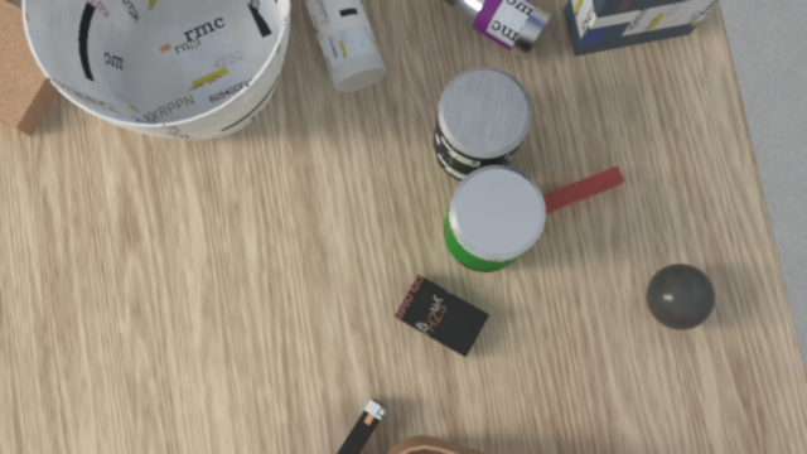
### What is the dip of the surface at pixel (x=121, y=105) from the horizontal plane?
~77 degrees

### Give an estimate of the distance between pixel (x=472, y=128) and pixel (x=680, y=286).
~21.8 cm

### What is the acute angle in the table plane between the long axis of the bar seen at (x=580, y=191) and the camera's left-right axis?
~22 degrees

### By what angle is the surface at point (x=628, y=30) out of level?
~90 degrees

